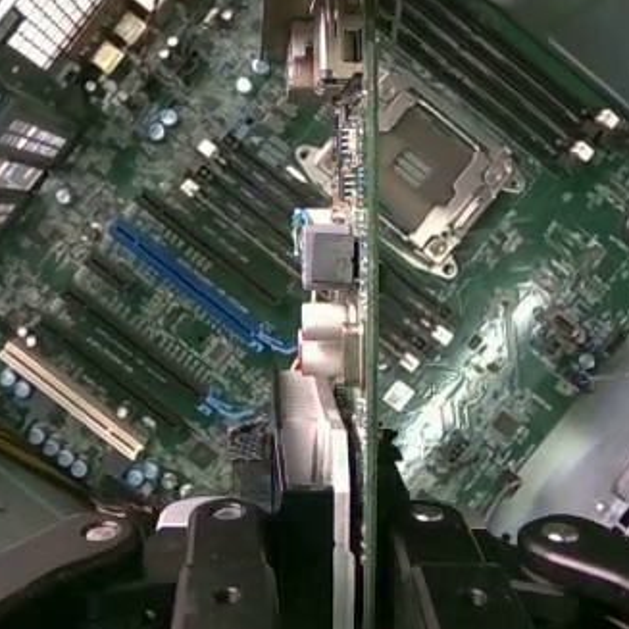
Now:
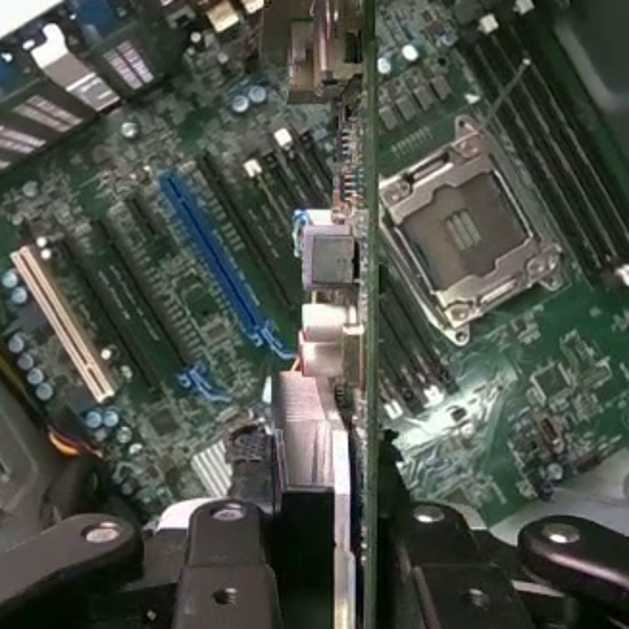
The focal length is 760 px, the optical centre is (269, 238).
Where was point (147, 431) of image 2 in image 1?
[189, 470]
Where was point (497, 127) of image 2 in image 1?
[406, 59]
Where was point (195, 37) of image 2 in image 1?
[90, 86]
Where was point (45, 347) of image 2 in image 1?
[65, 427]
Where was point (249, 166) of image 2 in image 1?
[185, 187]
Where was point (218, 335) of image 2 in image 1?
[220, 355]
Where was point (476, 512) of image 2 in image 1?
[526, 428]
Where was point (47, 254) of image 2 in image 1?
[32, 341]
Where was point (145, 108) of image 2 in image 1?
[71, 171]
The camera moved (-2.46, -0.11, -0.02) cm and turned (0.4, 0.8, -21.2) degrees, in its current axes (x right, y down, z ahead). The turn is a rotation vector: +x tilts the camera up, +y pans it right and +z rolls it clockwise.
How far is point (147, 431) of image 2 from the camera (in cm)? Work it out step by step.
Same point in image 1: (189, 470)
Lens distortion: small
Corrected for the turn = (189, 470) rotated by (-0.4, -0.8, 21.2) degrees = (98, 429)
Parallax in x = 98 - 147 = -49 px
Pixels from centre = 98 - 269 = -171 px
Depth = (focal length · move right - pixels from centre · move ahead) / parallax = (760 · (-2.46) - (-171) · (-0.02)) / (-49) = (-1869.6 - 3.42) / (-49) = -1873.02 / (-49) = 38.2 cm
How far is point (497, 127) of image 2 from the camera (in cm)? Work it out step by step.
Same point in image 1: (406, 59)
Lens distortion: small
Corrected for the turn = (406, 59) rotated by (-0.4, -0.8, 21.2) degrees = (449, 124)
Parallax in x = 449 - 497 = -48 px
Pixels from centre = 449 - 269 = 180 px
Depth = (focal length · move right - pixels from centre · move ahead) / parallax = (760 · (-2.46) - 180 · (-0.02)) / (-48) = (-1869.6 - (-3.6)) / (-48) = -1866 / (-48) = 38.9 cm
